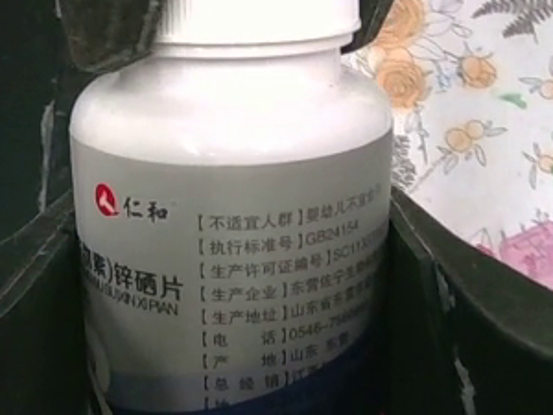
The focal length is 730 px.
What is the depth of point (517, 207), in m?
0.334
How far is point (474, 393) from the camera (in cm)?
7.8
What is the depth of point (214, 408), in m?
0.101
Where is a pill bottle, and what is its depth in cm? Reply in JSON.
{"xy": [235, 154], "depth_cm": 9.2}
